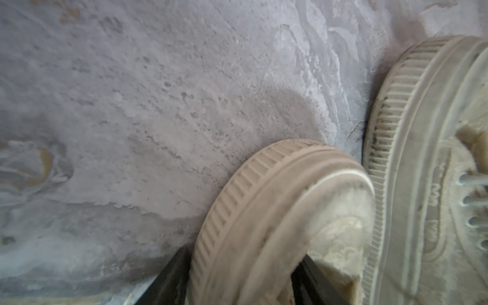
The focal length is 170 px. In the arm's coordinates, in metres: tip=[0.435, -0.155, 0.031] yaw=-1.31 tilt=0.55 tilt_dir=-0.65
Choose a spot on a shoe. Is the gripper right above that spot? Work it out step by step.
Shoe: pixel (426, 151)
Going straight down, the gripper lands at: (230, 239)
Error right in the image ≈ 0.125 m
Error up in the image ≈ 0.049 m
Image right, in the arm's axes = (cos(yaw), sin(yaw)) = (cos(-1.31), sin(-1.31)) = (0.258, -0.966)
Image up, in the arm's axes = (-sin(yaw), cos(yaw)) = (0.966, 0.258)
Move = error right × image right + error up × image up = 0.125 × (0.258, -0.966) + 0.049 × (0.966, 0.258) = (0.080, -0.108) m
Goal = tip + move = (0.435, -0.155) + (0.080, -0.108) = (0.515, -0.263) m
Length of the move = √(0.080² + (-0.108)²) = 0.134 m
Lined up (within 0.02 m)? 0.134 ≥ 0.02, so no
